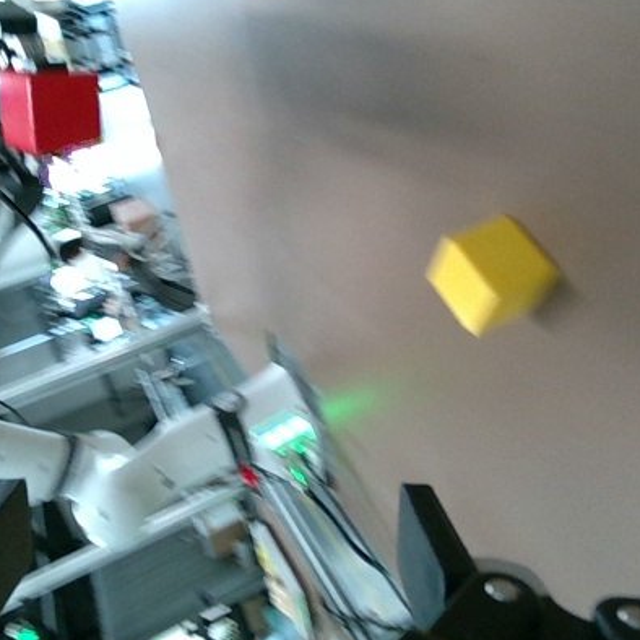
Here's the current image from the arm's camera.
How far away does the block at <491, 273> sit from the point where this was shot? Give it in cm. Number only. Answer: 37.3
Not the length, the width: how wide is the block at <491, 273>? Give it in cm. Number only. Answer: 6.5
